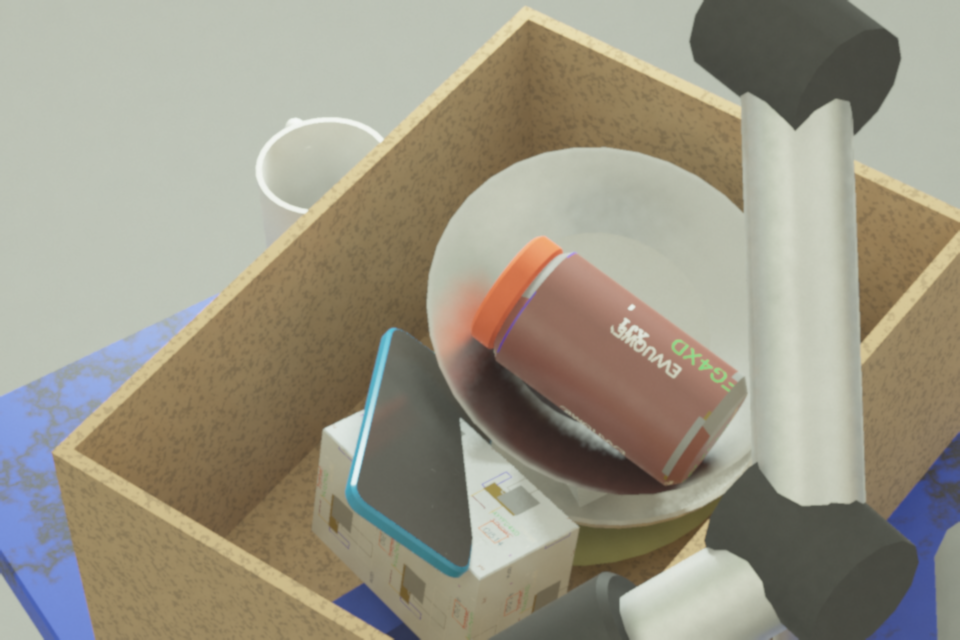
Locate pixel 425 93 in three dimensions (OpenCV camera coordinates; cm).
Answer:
(-5.4, -22.4, 297.0)

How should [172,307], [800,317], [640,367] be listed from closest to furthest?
[800,317], [640,367], [172,307]

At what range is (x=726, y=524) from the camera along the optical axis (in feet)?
3.535

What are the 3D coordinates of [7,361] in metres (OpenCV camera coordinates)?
(-0.433, 0.038, 2.755)

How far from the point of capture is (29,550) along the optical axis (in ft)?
5.491

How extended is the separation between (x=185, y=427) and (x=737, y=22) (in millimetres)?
580

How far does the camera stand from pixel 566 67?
1.705 meters

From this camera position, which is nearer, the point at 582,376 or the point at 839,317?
the point at 839,317

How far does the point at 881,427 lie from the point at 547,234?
0.206m

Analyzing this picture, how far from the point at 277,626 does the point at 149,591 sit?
9.8 cm

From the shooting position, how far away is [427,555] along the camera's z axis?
1471mm

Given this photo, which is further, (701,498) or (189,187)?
(189,187)

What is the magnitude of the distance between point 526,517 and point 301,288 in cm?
19.6

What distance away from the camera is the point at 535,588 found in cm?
152.3

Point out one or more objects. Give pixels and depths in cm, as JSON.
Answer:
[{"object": "phone", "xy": [414, 457], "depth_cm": 151.3}]

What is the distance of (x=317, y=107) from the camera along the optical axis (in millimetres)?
2963

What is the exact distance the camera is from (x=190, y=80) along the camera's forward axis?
2997mm

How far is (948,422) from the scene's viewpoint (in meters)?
1.678
